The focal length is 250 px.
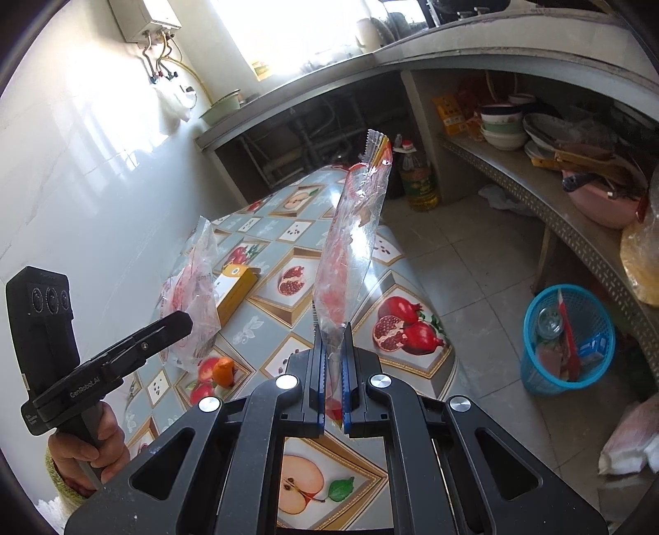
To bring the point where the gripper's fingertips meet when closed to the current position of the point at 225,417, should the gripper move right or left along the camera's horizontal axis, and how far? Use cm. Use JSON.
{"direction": "left", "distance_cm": 3.5}

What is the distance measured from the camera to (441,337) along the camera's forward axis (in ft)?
0.818

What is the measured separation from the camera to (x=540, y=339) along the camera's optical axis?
390 mm

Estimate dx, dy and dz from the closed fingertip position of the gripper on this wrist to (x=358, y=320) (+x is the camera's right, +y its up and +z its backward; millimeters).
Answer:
(23, -20, -150)

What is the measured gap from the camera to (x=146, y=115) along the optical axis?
63.8 centimetres

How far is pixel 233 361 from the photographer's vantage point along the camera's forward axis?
11.99 inches

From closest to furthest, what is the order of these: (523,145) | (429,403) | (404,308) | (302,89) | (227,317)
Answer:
(429,403) < (404,308) < (227,317) < (523,145) < (302,89)

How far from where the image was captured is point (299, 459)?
19.1 cm

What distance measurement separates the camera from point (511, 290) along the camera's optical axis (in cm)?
68.0

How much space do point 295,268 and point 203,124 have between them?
4.006 feet

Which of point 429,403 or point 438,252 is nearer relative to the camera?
point 429,403

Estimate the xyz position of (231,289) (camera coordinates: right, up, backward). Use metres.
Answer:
(-0.172, -0.031, -0.389)

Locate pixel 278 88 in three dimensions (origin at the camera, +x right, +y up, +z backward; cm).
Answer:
(-25.6, 80.1, -87.7)

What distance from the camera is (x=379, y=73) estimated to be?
2.820ft

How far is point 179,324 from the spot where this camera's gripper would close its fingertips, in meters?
0.109

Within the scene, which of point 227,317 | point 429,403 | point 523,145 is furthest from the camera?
point 523,145

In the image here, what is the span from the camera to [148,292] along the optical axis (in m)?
0.552

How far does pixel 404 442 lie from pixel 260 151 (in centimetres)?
173.1

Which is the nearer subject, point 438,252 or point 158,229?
point 158,229

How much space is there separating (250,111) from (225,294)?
966mm

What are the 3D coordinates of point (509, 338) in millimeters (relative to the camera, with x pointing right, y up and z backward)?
(500, -196, -587)

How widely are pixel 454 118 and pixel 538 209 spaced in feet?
1.809

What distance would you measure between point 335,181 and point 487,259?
615 millimetres

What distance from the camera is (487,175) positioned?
636 mm

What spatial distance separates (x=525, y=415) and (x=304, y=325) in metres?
0.607

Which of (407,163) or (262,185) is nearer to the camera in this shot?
(407,163)

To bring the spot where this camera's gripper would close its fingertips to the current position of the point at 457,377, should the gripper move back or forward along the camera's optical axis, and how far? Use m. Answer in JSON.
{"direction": "forward", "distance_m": 0.080}
